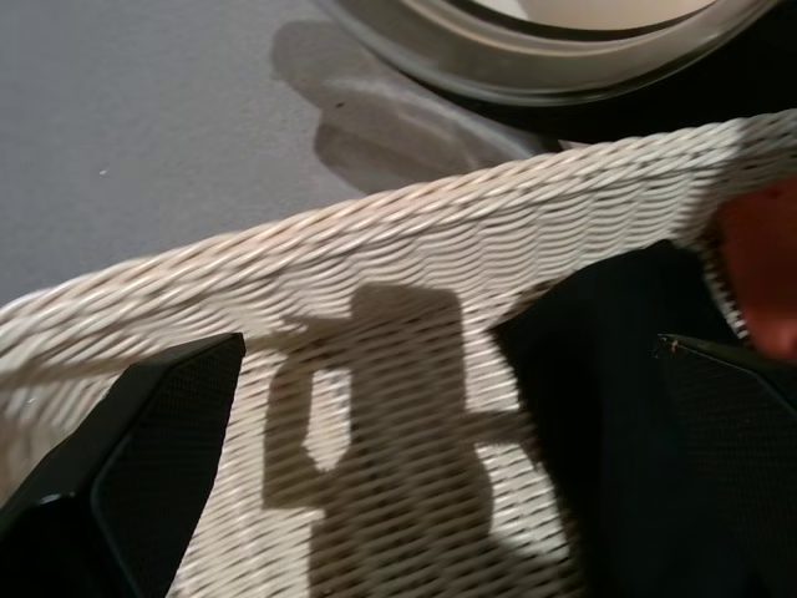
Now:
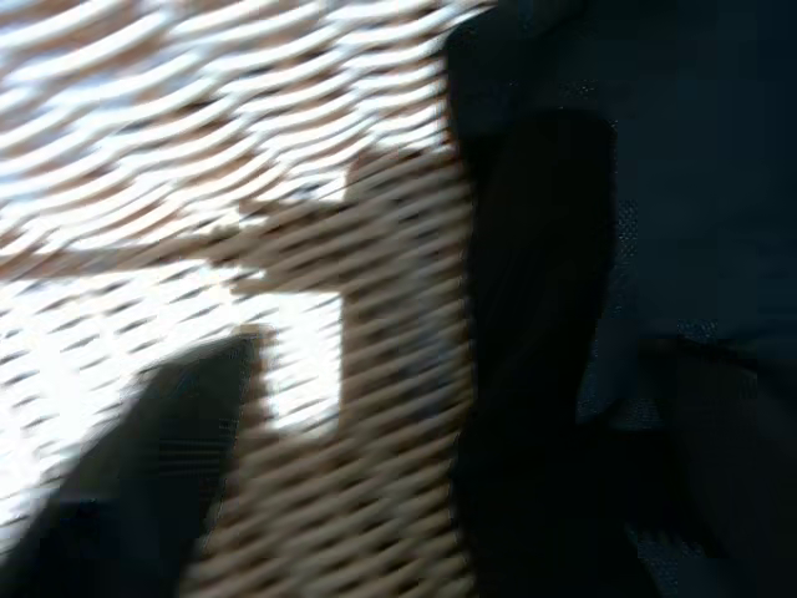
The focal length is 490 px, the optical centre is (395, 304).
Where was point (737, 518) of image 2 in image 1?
on the gripper
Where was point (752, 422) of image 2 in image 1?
on the gripper
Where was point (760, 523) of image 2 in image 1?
on the gripper
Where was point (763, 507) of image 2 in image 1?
on the gripper
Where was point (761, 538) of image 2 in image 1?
on the gripper
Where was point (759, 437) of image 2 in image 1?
on the gripper
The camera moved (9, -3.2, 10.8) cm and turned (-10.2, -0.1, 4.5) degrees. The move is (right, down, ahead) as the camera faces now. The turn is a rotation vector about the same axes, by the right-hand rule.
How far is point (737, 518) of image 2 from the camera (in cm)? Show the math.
Match in image 1: it moves with the camera, so can't triangulate
Depth ≈ 8.0 cm
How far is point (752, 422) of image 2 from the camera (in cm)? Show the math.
Match in image 1: it moves with the camera, so can't triangulate
Depth ≈ 7.6 cm
